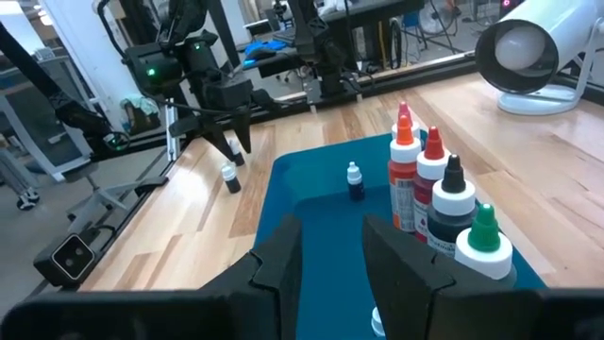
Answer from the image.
Camera-wise, point (x=155, y=146) or the small bottle at (x=354, y=179), which is closer?
(A) point (x=155, y=146)
(B) the small bottle at (x=354, y=179)
Answer: B
Give me the range from the camera to point (x=460, y=150).
(A) 15.8 cm
(B) 26.0 cm
(C) 42.8 cm
(D) 9.6 cm
Answer: C
Checking: how far is point (x=35, y=205) from my camera right now?
(A) 30.1 cm
(B) 134.3 cm
(C) 63.6 cm
(D) 283.5 cm
Answer: D
Checking: how far is point (x=248, y=178) from my camera right now?
(A) 159.9 cm
(B) 50.9 cm
(C) 90.2 cm
(D) 28.7 cm
Answer: B
Please tell me the depth of point (x=569, y=227) as seen from the camera.
(A) 42.7 cm
(B) 18.0 cm
(C) 27.7 cm
(D) 11.7 cm
Answer: C
Which is more close to camera, point (x=110, y=245) or point (x=82, y=67)?
(A) point (x=110, y=245)
(B) point (x=82, y=67)
Answer: A
